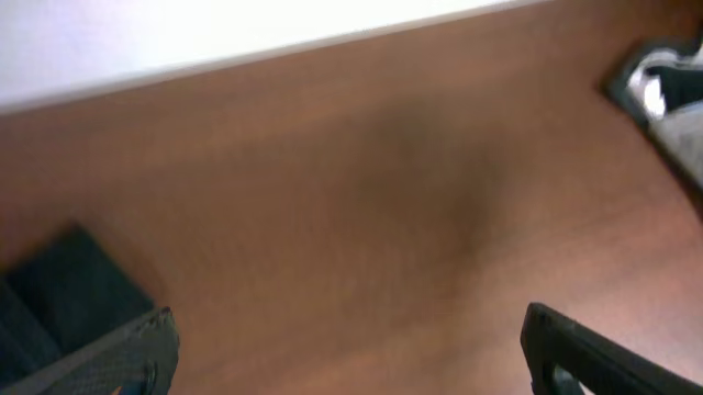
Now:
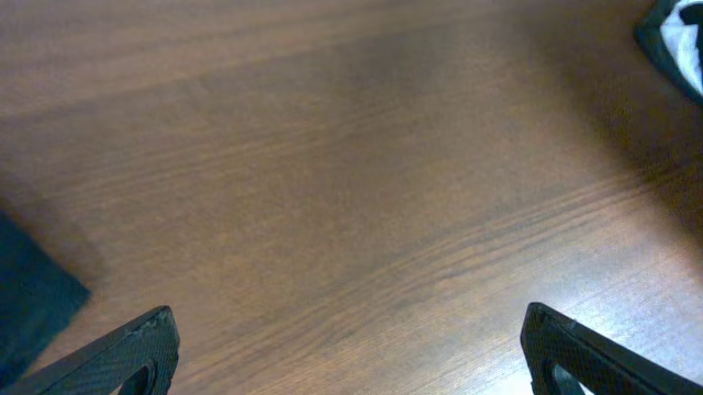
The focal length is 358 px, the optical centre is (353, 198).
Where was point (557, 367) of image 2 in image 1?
on the gripper
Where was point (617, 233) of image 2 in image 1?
[603, 257]
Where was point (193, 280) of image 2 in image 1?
[233, 300]
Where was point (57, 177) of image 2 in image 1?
[137, 223]
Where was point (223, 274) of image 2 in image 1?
[256, 295]
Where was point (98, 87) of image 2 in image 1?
[168, 157]
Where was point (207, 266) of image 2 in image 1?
[243, 288]
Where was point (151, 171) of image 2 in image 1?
[203, 217]
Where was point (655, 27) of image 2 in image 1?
[623, 81]
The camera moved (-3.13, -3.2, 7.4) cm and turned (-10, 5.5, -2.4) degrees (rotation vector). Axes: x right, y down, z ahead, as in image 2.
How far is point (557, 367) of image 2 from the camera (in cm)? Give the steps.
Match in image 1: it moves with the camera, so can't triangulate
Estimated depth ≈ 8.1 cm
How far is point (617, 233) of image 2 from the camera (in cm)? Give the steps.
Match in image 1: (603, 257)
Lens distortion: small
Corrected for the turn = (603, 257) rotated by (10, -5.5, 2.4) degrees = (551, 201)
Parallax in x = 551 - 617 = -66 px
Pixels from centre = 551 - 353 = 198 px
Depth = (focal length × move right - pixels from centre × move ahead) / parallax = (358 × (-3.13) - 198 × 7.4) / (-66) = (-1120.54 - 1465.2) / (-66) = -2585.74 / (-66) = 39.2 cm
